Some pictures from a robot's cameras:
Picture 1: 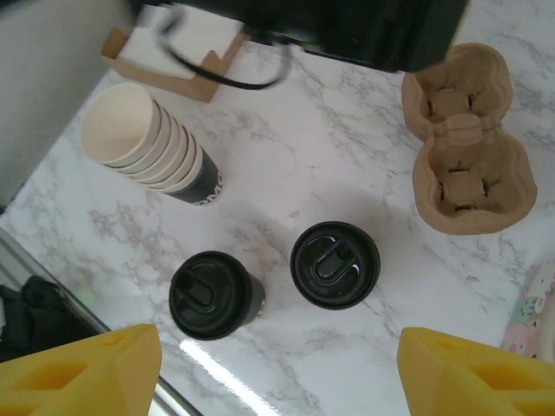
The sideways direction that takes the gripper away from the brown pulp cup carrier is left.
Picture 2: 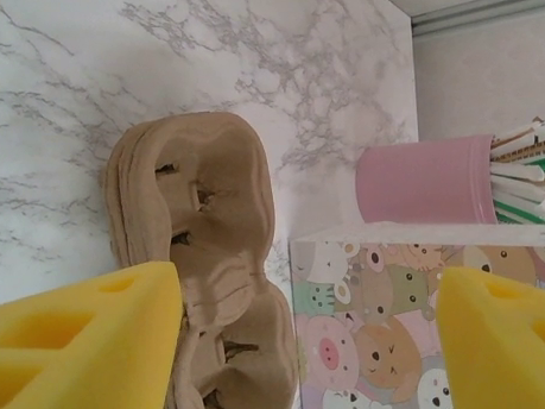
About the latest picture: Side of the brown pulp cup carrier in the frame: left.
